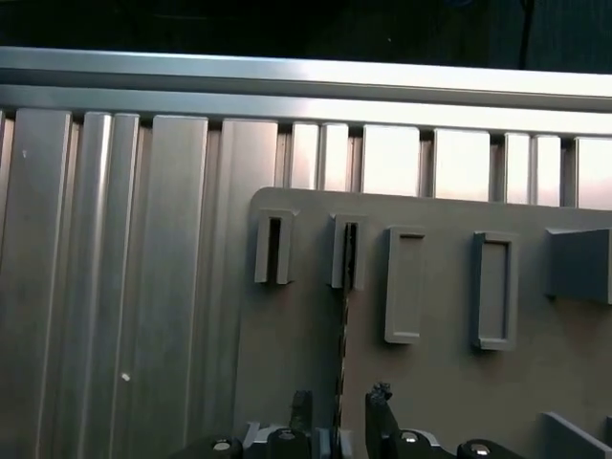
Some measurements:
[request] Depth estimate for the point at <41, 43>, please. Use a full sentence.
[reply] The point at <41, 43> lies at roughly 101.5 centimetres from the camera.
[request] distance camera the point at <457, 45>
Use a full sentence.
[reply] The z-distance from the camera to the point at <457, 45> is 101.4 centimetres.
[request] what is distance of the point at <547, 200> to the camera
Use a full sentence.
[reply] The estimated depth of the point at <547, 200> from the camera is 20.7 centimetres.
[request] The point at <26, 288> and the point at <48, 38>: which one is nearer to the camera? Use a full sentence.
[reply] Comparing the point at <26, 288> and the point at <48, 38>, the smaller distance from the camera belongs to the point at <26, 288>.
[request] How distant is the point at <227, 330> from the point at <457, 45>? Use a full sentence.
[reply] The point at <457, 45> and the point at <227, 330> sit about 108.6 centimetres from each other.
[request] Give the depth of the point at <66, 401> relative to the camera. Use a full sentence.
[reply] From the viewpoint of this photo, the point at <66, 401> is 20.4 centimetres away.
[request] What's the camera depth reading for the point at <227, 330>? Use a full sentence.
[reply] The point at <227, 330> appears at a camera distance of 20.4 centimetres.
